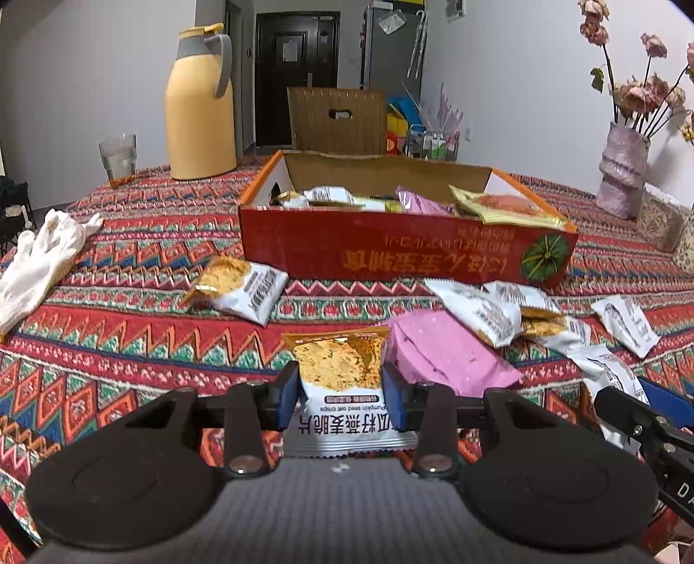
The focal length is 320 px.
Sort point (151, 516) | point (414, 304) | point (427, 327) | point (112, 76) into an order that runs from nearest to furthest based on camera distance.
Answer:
point (151, 516), point (427, 327), point (414, 304), point (112, 76)

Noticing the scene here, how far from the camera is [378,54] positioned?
93.77 inches

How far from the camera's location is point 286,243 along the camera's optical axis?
263mm

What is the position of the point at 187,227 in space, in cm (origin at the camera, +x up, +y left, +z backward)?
(7.9, 19.5, -37.3)

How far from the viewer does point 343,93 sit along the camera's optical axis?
3.593 feet

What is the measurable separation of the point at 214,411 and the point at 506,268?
278 mm

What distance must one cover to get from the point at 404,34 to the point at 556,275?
3.070 m

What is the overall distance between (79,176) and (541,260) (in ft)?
12.012

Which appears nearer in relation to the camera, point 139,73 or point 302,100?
point 302,100

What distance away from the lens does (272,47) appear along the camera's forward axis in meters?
3.585

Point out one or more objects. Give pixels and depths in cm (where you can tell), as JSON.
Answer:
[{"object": "open red cardboard box", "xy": [402, 247], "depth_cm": 26.7}, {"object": "yellow jug", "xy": [200, 103], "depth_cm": 47.7}, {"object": "red zigzag-patterned woven cloth", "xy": [129, 339], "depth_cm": 21.1}, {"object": "glass", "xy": [118, 157]}]

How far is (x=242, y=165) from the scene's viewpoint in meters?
0.625

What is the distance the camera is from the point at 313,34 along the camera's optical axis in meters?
3.519

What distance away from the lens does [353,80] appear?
395.9 cm

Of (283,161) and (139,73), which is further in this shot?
(139,73)

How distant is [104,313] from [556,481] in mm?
316

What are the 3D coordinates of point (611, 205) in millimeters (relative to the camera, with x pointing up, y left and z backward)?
(214, -683, -588)

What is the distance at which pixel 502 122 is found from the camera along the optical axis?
134.4 cm
